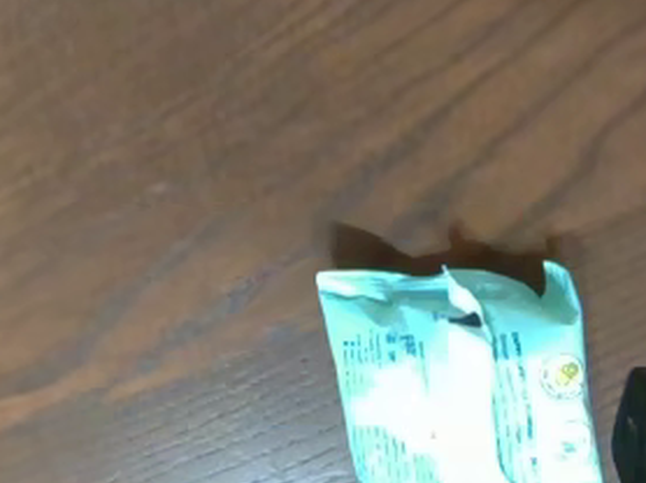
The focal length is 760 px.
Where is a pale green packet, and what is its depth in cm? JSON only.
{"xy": [461, 356], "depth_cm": 21.8}
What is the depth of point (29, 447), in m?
0.283
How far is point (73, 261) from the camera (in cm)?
28.0
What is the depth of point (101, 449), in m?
0.275
